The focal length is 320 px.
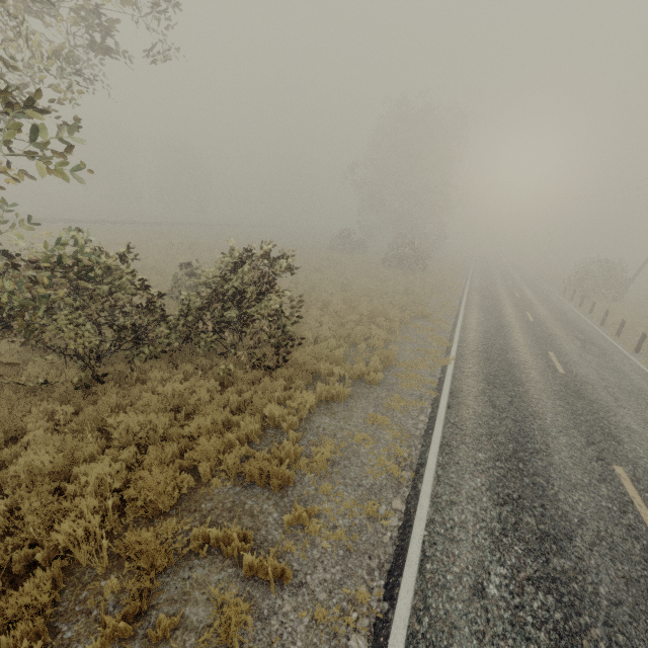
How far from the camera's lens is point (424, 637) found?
378 centimetres

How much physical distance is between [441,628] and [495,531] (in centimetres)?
189

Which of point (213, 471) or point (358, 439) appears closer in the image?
point (213, 471)

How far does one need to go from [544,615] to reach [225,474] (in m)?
5.01

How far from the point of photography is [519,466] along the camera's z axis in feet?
21.8

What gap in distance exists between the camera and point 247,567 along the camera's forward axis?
4.28m

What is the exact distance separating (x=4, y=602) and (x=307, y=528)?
144 inches

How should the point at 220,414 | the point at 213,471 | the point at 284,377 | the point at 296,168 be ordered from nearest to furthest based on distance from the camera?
the point at 213,471, the point at 220,414, the point at 284,377, the point at 296,168

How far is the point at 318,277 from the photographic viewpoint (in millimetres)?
21297

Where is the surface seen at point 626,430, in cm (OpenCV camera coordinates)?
(781, 276, 837)

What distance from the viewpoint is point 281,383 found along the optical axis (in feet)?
28.2

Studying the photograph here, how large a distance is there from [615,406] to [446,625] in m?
9.18

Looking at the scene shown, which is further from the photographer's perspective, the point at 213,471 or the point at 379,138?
the point at 379,138

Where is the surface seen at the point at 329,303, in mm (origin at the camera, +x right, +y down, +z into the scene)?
(280, -1043, 16281)

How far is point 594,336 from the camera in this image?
16.8 metres

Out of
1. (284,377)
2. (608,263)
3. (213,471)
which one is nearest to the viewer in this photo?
(213,471)

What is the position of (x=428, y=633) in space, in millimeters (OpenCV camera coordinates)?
(1234, 3642, 3814)

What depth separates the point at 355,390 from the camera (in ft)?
30.2

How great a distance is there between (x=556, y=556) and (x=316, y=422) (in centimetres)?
472

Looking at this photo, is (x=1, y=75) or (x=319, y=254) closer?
(x=1, y=75)

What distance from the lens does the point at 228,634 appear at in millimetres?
3727

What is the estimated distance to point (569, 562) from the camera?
4.77 metres
